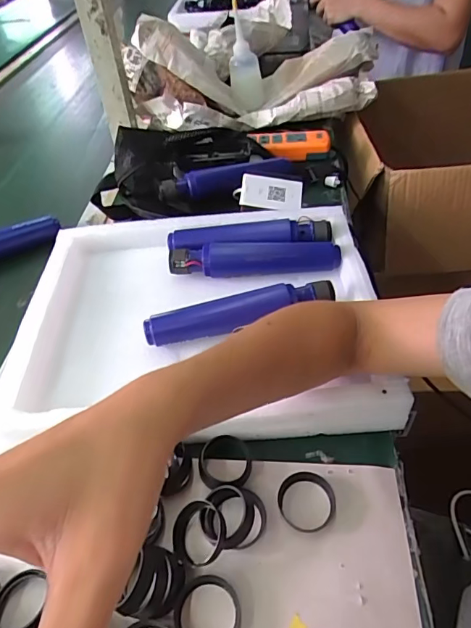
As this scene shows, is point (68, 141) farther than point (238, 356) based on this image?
Yes

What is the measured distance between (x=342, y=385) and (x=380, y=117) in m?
0.671

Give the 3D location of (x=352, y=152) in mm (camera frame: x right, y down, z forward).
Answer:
(208, -286, 795)

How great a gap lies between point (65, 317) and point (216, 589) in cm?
29.9

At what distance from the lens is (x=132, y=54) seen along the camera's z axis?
83.3 centimetres

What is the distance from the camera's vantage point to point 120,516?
0.523ft

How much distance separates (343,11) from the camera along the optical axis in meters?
1.030

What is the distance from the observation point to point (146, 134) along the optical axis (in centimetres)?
64.4

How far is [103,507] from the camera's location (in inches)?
6.23

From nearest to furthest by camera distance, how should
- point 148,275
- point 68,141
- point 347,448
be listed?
1. point 347,448
2. point 148,275
3. point 68,141

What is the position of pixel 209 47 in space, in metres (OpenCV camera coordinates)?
(-0.059, -0.591, 0.993)

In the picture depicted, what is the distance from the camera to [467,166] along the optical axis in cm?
67.4

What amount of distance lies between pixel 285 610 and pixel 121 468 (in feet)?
0.687

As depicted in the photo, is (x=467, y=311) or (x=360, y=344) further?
(x=360, y=344)

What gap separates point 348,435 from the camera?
392 mm

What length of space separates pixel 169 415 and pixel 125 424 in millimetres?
22

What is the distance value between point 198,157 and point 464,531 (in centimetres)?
59.5

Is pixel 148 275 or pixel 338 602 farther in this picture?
pixel 148 275

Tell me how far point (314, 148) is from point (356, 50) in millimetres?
235

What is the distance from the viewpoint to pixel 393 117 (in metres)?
0.878

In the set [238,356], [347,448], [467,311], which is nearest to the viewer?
[238,356]

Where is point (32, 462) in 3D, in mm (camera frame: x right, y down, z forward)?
(-73, 53, 161)

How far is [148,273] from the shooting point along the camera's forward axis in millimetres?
540
